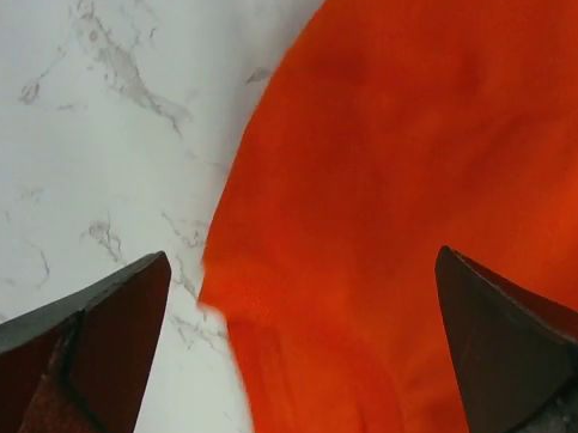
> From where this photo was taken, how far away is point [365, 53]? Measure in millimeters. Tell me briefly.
Maybe 192 millimeters.
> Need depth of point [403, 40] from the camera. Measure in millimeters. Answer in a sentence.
The depth is 188 millimeters.
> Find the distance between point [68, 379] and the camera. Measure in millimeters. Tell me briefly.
88 millimeters.
